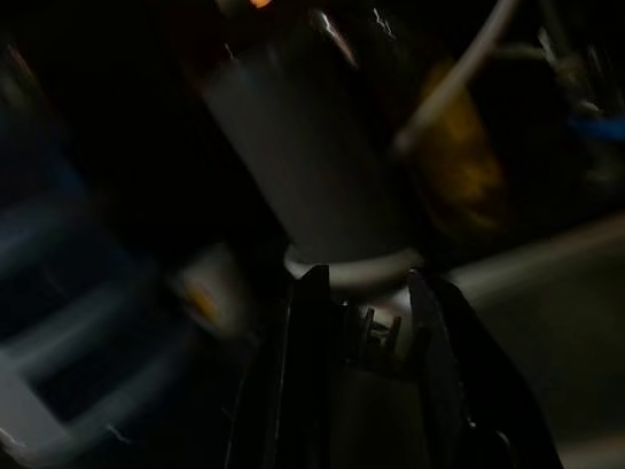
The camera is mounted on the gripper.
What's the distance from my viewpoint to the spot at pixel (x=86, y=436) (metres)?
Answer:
Maybe 0.464 metres.
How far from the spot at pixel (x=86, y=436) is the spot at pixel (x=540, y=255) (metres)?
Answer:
0.453 metres
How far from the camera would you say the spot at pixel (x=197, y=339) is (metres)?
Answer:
Somewhere near 0.558 metres.
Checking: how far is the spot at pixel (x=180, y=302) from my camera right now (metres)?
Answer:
About 0.554 metres from the camera.
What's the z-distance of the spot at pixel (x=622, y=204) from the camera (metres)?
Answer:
Approximately 0.368 metres.
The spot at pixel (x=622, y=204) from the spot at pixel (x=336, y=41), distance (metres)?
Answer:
The distance is about 0.279 metres.
